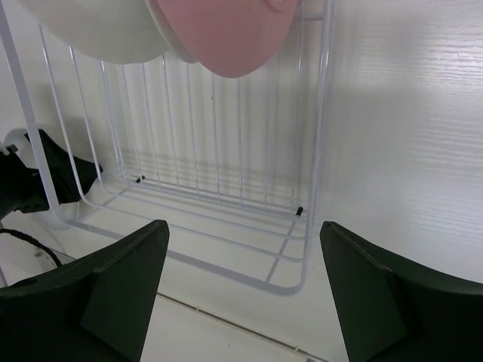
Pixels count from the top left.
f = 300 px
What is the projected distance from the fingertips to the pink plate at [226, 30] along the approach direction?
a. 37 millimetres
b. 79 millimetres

b

